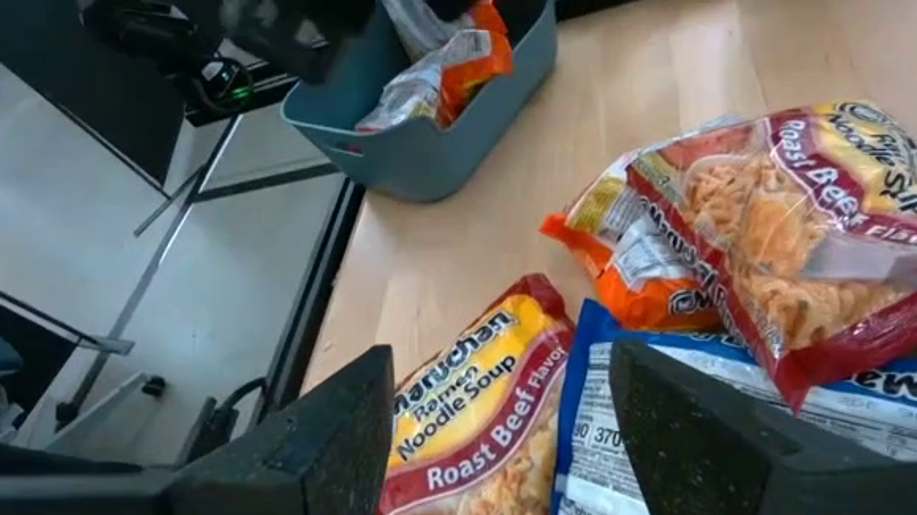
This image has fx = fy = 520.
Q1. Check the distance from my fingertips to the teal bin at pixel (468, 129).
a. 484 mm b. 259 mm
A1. b

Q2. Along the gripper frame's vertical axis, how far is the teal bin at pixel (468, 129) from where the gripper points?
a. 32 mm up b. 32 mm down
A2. a

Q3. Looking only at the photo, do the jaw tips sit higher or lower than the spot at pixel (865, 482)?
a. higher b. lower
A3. a

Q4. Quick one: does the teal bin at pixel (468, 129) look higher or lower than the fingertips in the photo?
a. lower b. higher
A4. b

